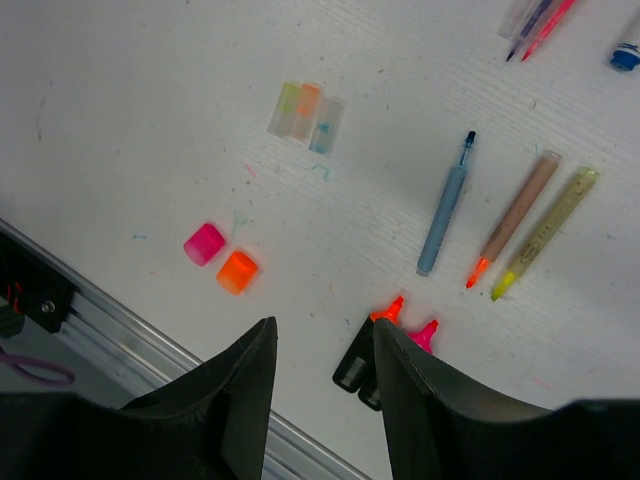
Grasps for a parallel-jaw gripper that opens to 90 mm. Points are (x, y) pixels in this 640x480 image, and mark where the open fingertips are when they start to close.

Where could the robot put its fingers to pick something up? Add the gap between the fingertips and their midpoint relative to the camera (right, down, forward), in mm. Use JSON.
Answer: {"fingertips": [[424, 196], [471, 211]], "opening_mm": 34, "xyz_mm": [84, -30, 276]}

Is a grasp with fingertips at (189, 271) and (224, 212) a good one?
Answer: Yes

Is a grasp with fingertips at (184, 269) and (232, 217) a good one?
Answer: Yes

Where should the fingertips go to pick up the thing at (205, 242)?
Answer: [[180, 265], [234, 221]]

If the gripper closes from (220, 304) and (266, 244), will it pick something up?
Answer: Yes

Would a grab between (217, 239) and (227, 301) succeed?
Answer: No

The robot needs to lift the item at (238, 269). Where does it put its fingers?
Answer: [[220, 260], [254, 287]]

